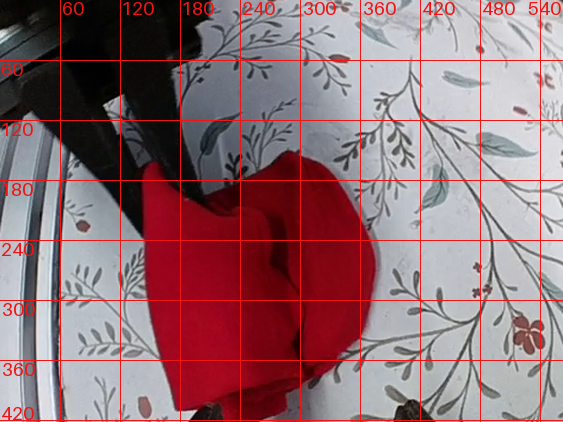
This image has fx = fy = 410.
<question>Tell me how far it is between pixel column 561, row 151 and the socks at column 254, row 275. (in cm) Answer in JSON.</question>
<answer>{"answer_cm": 15.9}</answer>
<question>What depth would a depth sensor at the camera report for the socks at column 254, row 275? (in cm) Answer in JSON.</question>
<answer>{"answer_cm": 12.4}</answer>
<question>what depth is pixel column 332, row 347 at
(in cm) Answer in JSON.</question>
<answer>{"answer_cm": 13.0}</answer>
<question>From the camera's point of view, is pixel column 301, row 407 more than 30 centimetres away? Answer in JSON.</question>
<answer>{"answer": false}</answer>
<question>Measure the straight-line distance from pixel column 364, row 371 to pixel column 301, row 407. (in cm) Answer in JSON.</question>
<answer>{"answer_cm": 2.5}</answer>
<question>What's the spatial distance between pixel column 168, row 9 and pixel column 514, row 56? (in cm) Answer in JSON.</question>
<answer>{"answer_cm": 19.0}</answer>
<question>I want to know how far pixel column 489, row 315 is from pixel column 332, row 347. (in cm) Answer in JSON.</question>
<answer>{"answer_cm": 6.1}</answer>
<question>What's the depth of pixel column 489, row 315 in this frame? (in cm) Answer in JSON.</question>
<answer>{"answer_cm": 13.5}</answer>
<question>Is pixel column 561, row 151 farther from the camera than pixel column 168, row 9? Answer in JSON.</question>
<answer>{"answer": true}</answer>
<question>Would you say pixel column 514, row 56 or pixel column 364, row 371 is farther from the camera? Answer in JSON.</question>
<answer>{"answer": "pixel column 514, row 56"}</answer>
